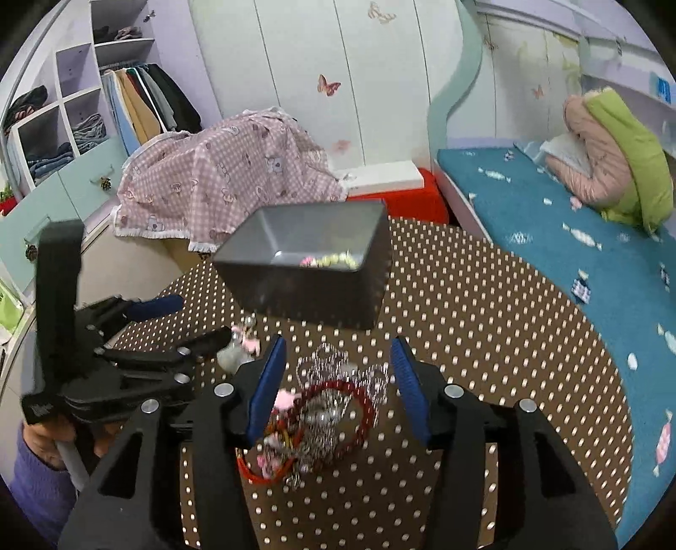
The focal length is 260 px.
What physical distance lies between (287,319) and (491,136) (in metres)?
1.546

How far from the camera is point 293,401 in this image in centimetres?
16.2

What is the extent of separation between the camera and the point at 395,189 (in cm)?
115.6

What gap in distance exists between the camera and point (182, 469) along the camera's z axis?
0.136 metres

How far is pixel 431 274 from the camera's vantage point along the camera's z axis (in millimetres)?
241

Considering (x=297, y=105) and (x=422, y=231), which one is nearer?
(x=422, y=231)

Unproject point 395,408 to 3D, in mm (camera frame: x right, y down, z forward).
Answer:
(39, 89, 156)

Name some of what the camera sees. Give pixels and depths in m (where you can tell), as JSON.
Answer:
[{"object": "pink charm", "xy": [306, 260]}, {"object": "pale green bead bracelet", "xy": [338, 258]}, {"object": "teal bed", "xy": [549, 212], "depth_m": 0.701}, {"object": "grey metal tin", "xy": [313, 288], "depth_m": 0.192}, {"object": "red bead bracelet", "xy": [359, 413]}, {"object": "small silver tiara", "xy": [334, 362], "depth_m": 0.194}]

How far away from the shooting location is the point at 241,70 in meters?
1.003

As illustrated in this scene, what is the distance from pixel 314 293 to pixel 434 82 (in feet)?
4.599

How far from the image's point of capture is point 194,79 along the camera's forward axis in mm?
958

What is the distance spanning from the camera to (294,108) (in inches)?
46.40

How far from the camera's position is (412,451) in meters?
0.131

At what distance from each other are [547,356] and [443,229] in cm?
18.6

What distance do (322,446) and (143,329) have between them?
278mm

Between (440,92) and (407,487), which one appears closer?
(407,487)

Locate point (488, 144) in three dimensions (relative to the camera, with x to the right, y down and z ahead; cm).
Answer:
(87.2, -75.8, 118.3)

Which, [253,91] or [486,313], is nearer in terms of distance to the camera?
[486,313]
